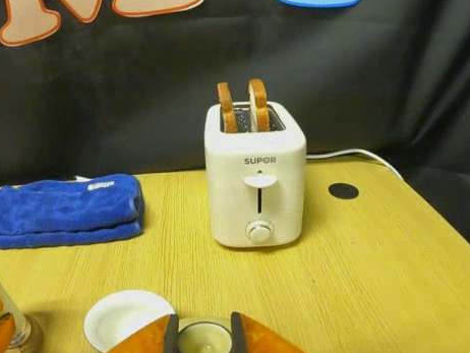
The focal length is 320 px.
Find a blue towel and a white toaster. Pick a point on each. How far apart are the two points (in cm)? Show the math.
Blue towel: pixel (39, 214), depth ≈ 52.0 cm
White toaster: pixel (251, 158), depth ≈ 37.3 cm
Offset across the image ≈ 36.0 cm
Depth offset = 52.0 - 37.3 = 14.7 cm
Straight-line distance = sqrt(offset across the image^2 + depth offset^2) = sqrt(36.0^2 + 14.7^2) = 38.9 cm
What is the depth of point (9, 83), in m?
0.57
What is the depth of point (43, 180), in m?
0.71
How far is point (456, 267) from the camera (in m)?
0.34
